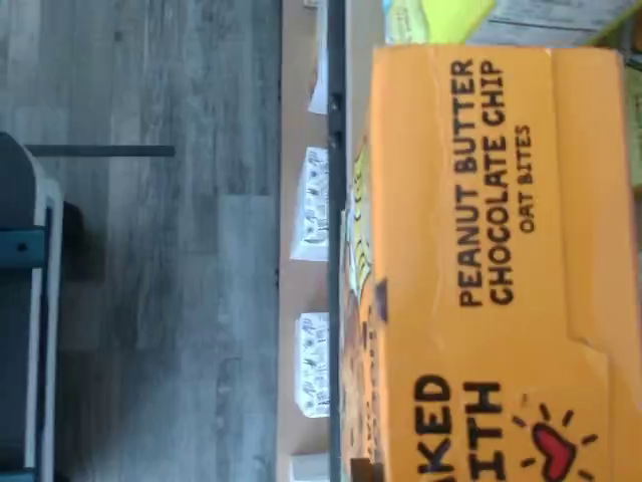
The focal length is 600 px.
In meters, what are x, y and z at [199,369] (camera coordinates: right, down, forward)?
(-0.206, 0.185, 0.958)

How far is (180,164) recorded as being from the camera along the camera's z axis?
1.006m

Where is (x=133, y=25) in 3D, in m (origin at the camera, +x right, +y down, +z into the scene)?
(-0.334, -0.385, 1.039)

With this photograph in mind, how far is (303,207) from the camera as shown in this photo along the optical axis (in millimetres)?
759

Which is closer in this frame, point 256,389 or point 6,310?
point 6,310

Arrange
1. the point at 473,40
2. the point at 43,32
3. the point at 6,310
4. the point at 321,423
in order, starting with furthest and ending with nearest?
1. the point at 43,32
2. the point at 321,423
3. the point at 6,310
4. the point at 473,40

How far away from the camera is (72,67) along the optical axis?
1016 mm

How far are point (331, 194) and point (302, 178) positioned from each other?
1.631 ft

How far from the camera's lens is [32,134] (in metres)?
0.991

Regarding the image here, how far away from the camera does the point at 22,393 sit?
0.624 metres

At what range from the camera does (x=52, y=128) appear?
0.996 m

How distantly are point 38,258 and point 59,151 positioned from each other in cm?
42.8

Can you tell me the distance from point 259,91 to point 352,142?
80.3 centimetres

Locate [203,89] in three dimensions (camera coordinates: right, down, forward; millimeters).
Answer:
(-215, -275, 1032)

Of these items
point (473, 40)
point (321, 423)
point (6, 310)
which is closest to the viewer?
point (473, 40)

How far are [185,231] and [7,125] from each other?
334mm

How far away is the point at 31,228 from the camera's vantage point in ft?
2.075

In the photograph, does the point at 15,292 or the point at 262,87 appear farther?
the point at 262,87

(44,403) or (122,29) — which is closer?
(44,403)

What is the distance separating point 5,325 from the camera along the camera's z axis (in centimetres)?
62.9

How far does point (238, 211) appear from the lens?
1.005 meters

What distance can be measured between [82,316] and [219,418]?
266mm

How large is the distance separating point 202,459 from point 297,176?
0.461 metres
